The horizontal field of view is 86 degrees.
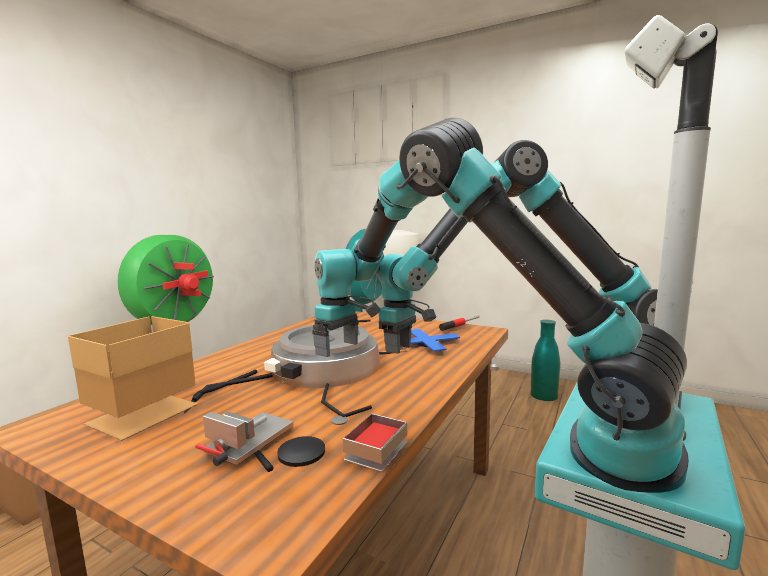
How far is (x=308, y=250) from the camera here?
13.427 feet

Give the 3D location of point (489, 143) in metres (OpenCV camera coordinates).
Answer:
(0.798, -1.093, 3.095)

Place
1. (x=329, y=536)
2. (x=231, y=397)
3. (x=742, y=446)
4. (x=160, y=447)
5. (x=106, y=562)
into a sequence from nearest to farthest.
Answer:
(x=329, y=536) → (x=160, y=447) → (x=231, y=397) → (x=106, y=562) → (x=742, y=446)

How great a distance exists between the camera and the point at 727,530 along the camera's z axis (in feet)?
1.935

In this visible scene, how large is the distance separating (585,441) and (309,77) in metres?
3.891

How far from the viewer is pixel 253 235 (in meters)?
3.564

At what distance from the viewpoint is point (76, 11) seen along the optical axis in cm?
230.0

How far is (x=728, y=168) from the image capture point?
246.3 cm

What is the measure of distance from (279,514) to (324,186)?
3.421 metres

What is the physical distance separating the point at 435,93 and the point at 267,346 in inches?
97.37

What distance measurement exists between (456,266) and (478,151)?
2.757 m

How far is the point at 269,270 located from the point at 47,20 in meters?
2.156

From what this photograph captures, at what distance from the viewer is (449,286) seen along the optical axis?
11.295 feet

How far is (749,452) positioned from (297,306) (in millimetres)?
3497

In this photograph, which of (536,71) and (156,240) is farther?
(536,71)

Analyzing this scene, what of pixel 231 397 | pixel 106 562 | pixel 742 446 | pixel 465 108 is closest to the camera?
pixel 231 397

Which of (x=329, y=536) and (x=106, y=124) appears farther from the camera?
(x=106, y=124)

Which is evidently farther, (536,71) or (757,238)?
(536,71)

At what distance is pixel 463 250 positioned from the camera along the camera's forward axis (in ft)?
10.932

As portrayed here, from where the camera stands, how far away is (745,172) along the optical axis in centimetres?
243.0

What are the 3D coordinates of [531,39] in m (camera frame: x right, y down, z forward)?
(1.025, -1.727, 2.845)

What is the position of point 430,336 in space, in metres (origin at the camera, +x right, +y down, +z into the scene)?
(0.199, 0.207, 1.747)

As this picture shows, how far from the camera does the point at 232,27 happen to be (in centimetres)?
289.8
